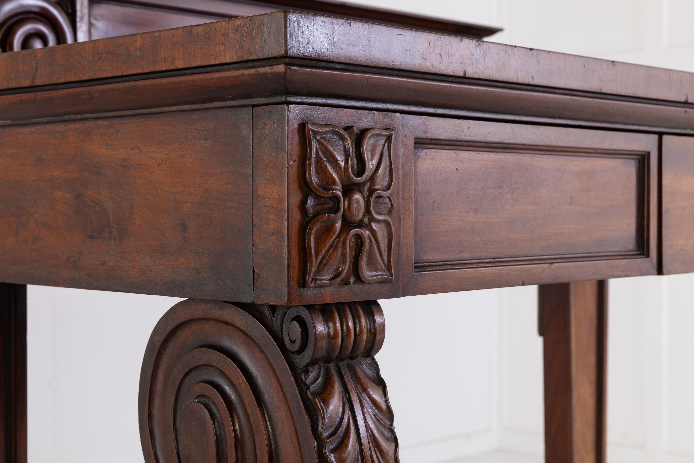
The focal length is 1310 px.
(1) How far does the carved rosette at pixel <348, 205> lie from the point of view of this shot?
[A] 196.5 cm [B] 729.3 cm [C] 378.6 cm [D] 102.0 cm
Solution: D
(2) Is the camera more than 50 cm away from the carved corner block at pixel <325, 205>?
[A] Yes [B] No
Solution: A
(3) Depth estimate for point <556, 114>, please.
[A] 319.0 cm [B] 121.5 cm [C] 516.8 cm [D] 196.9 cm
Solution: B
